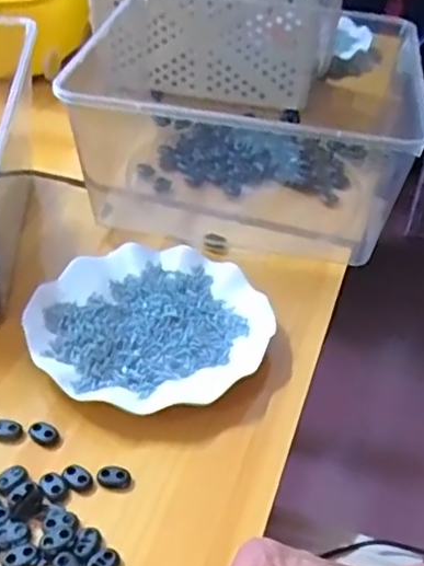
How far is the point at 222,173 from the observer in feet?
2.44

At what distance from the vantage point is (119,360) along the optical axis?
0.50 meters

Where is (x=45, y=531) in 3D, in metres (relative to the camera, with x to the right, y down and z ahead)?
(-0.102, 0.152, 0.403)

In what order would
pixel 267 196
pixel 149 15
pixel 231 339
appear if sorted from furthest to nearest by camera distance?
1. pixel 149 15
2. pixel 267 196
3. pixel 231 339

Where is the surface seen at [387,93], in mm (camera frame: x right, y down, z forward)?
(241, -258, 952)

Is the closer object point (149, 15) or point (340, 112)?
point (149, 15)

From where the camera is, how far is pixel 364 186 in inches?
29.68

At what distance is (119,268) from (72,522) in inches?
9.42

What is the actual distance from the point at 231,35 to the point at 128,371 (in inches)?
19.55

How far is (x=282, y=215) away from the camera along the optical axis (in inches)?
27.26

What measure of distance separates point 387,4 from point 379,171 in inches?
24.89

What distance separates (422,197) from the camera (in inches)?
62.28

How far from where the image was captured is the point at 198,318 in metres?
0.55

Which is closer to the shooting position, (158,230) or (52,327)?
(52,327)

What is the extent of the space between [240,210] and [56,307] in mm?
239

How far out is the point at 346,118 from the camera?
3.264 ft

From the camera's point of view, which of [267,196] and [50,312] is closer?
[50,312]

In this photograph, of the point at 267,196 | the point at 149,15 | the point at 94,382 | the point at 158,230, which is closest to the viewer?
the point at 94,382

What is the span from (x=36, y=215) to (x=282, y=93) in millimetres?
351

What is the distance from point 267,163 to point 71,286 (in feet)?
0.94

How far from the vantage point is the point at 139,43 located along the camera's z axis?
2.831 ft

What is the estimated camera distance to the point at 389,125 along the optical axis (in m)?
1.00

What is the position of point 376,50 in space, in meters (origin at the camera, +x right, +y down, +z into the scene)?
(0.251, -0.351, 1.064)
